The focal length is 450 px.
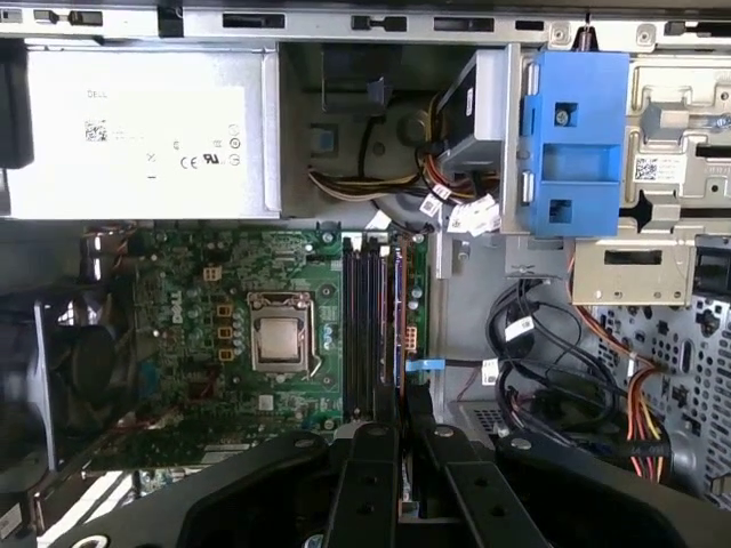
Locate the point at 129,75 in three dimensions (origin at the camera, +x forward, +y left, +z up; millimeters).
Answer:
(206, 109, 94)

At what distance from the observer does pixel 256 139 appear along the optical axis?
0.21m

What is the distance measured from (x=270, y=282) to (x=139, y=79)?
186 millimetres

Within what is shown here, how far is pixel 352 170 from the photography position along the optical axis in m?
0.36

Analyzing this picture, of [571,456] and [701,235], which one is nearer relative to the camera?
[571,456]

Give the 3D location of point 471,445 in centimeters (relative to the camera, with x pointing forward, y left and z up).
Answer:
(11.3, -2.6, -4.2)

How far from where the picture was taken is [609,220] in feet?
0.68

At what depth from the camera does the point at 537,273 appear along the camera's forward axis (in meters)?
0.32

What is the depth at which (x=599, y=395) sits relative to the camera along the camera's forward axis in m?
0.38

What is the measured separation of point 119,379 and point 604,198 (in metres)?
0.31

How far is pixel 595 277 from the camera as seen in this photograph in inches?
8.69

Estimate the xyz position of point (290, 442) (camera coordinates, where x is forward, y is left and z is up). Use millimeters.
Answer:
(110, 18, -40)

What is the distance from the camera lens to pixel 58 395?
0.782ft

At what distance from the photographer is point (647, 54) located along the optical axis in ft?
0.68

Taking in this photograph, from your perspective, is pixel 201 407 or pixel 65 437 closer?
pixel 65 437

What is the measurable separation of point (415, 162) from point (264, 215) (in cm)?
18.1

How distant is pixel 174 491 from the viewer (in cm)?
8.8

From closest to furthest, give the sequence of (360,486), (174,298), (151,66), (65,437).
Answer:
(360,486) → (151,66) → (65,437) → (174,298)

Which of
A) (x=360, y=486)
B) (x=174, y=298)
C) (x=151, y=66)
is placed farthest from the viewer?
(x=174, y=298)

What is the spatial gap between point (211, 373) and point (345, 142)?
8.55 inches

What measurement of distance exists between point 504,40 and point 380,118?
166 millimetres

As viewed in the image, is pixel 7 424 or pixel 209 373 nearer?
pixel 7 424

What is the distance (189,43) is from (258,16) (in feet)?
0.12
